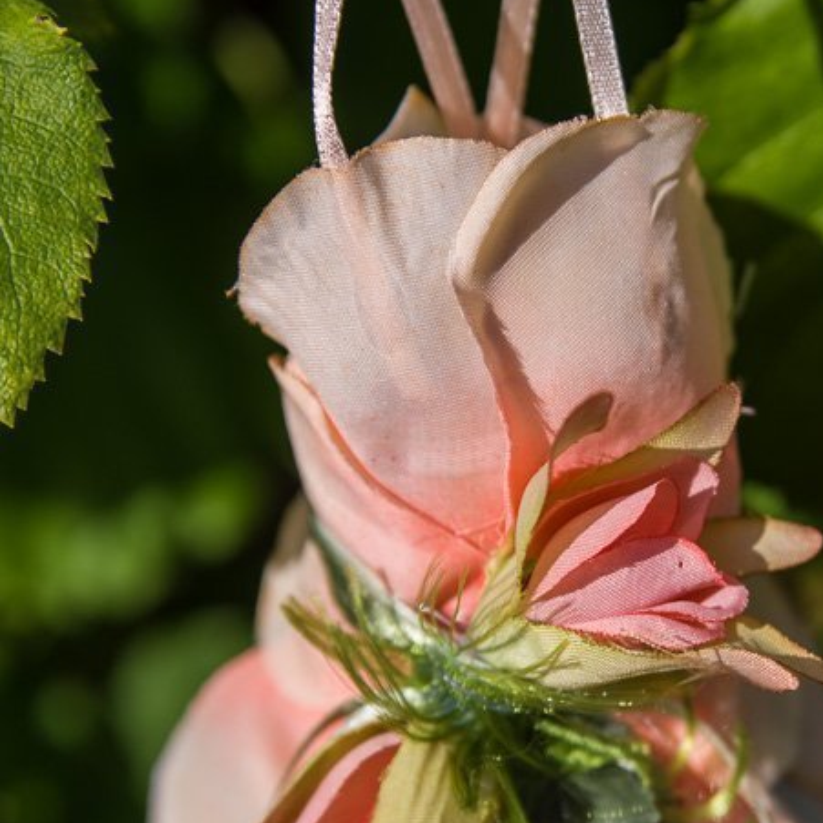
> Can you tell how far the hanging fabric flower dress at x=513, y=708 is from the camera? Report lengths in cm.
29.0 cm
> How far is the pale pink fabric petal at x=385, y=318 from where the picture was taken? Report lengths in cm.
27.6 cm
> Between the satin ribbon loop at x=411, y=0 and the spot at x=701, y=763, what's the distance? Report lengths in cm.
10.7 cm
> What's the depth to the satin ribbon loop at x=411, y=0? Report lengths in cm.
30.1 cm
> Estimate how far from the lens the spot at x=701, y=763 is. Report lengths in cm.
31.2 cm
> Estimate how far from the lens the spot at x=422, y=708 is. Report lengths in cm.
29.4 cm
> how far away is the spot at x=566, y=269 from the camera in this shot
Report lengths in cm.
27.7 cm
